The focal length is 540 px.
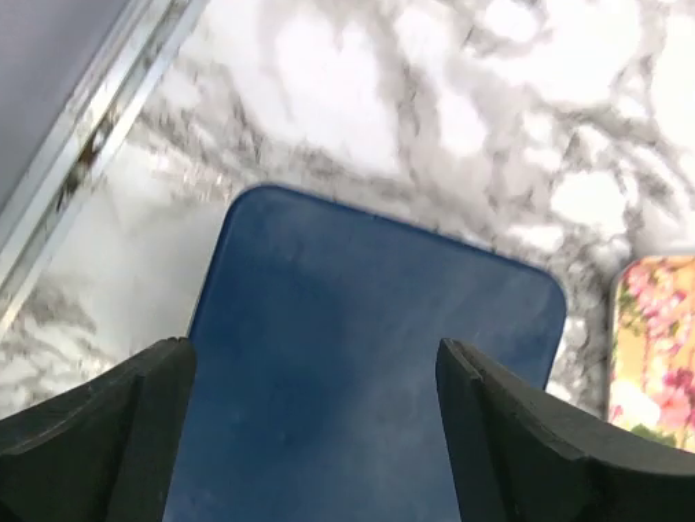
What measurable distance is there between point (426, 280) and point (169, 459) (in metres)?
0.167

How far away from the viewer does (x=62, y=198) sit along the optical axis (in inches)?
12.29

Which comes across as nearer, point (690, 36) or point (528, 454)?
point (528, 454)

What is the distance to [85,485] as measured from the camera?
0.286 feet

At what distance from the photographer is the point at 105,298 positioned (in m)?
0.304

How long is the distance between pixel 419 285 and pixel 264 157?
0.121 m

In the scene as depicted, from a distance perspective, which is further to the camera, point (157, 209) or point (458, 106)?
point (458, 106)

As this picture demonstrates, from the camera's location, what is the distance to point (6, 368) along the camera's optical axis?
0.296 meters

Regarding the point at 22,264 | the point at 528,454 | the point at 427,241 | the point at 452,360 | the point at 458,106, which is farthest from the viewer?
the point at 458,106

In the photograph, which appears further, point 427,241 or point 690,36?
point 690,36

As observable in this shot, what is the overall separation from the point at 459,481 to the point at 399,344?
0.459 ft

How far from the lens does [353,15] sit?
32.2 cm

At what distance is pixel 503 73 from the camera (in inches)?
13.42

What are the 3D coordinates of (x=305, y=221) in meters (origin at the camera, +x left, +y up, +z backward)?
(0.020, 0.019, -0.259)

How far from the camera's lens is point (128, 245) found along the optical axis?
30.5cm

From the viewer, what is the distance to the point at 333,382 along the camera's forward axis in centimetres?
26.1

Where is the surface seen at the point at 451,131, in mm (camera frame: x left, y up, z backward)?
(-64, 80, -336)

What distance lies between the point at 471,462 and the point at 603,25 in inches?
13.19

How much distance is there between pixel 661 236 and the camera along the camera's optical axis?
367 mm

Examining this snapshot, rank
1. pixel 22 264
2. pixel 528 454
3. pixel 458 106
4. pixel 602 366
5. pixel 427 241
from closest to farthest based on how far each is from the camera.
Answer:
1. pixel 528 454
2. pixel 427 241
3. pixel 22 264
4. pixel 458 106
5. pixel 602 366

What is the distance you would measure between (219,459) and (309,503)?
50 mm

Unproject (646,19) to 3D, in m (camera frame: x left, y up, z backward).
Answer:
(-0.194, 0.157, -0.357)

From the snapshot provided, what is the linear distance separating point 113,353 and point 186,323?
4.5cm
